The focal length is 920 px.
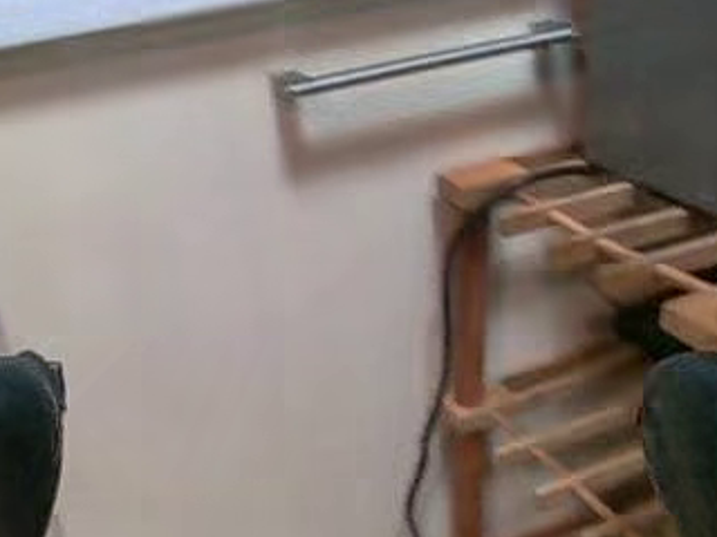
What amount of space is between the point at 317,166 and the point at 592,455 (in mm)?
303

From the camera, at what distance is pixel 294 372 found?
2.072ft

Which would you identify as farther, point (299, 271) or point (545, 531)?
point (545, 531)

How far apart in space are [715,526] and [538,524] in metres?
0.71

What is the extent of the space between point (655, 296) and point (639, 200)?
0.10 m

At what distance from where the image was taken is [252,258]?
580 millimetres

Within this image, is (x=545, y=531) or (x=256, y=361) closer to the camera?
(x=256, y=361)

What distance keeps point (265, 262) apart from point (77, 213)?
0.413ft

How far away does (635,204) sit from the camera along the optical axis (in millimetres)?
577

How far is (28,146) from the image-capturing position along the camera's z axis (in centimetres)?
49.1

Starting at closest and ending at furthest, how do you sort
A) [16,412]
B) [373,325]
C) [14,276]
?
[16,412] < [14,276] < [373,325]

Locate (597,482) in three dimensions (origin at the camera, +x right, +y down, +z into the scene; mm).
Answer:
(156, 141, 608)

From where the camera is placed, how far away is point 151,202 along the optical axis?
53.5cm

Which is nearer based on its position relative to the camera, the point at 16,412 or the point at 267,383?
the point at 16,412

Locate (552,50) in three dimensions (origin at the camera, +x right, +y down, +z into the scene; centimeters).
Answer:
(12.5, -14.2, 61.2)

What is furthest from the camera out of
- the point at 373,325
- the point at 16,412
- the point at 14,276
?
the point at 373,325

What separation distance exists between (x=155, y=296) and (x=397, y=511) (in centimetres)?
30.0

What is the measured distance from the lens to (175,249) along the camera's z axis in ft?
1.82

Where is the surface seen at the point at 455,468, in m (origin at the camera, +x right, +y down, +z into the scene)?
(0.075, 0.156, 0.713)

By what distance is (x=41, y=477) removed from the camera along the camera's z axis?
9.2 cm

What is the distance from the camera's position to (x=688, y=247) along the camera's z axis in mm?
502

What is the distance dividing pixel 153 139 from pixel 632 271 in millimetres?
274

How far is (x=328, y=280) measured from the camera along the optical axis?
614 mm
